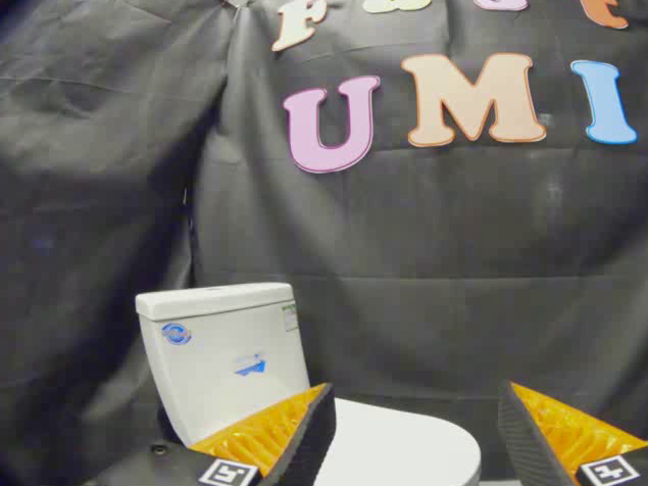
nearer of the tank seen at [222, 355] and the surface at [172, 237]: tank seen at [222, 355]
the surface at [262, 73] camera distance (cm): 98.8
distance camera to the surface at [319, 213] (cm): 89.6
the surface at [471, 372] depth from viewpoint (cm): 71.2
